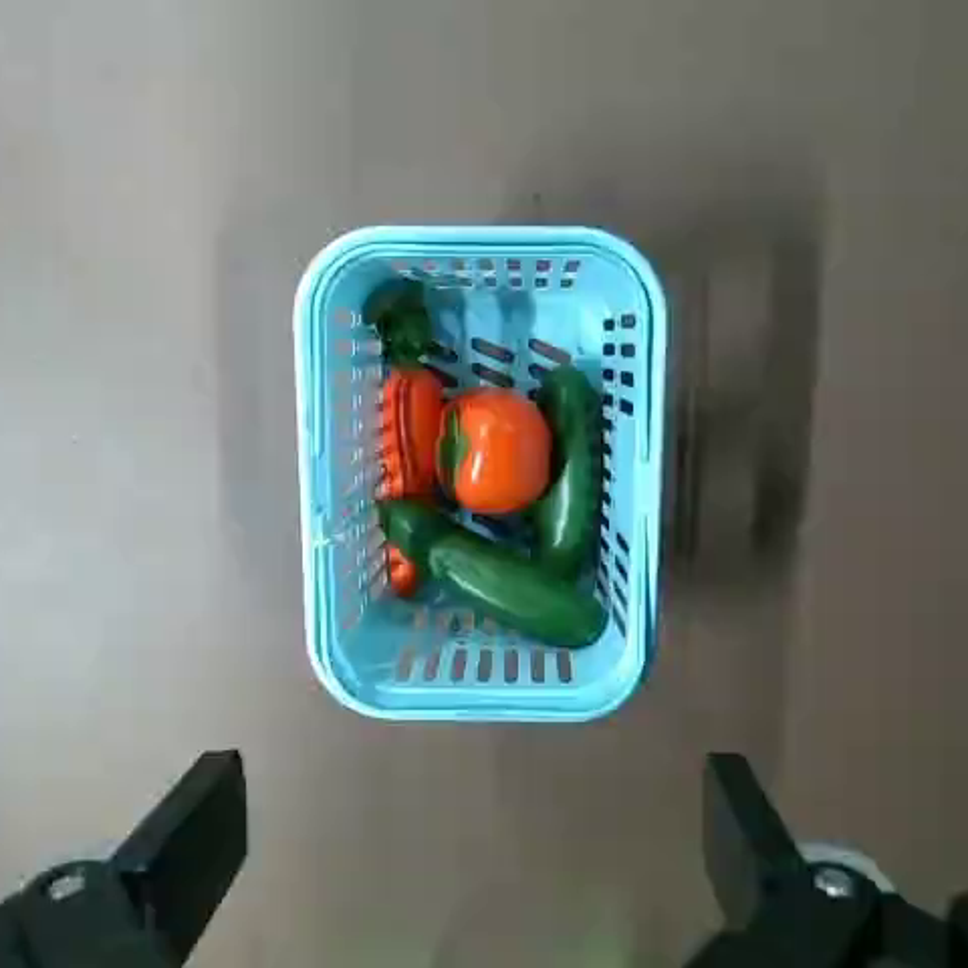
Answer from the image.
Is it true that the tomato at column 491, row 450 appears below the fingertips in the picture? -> No.
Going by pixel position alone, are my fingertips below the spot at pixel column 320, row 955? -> No.
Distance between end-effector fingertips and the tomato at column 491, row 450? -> Around 13.8in to the tomato at column 491, row 450.
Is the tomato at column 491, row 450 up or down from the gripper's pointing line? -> You'd move up.
